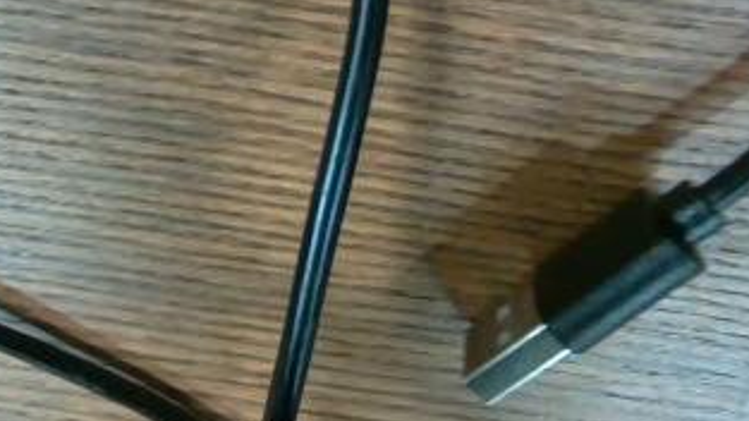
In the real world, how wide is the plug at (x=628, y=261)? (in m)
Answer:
0.011m
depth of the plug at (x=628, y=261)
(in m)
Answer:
0.084m
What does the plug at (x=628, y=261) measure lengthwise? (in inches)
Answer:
1.4in
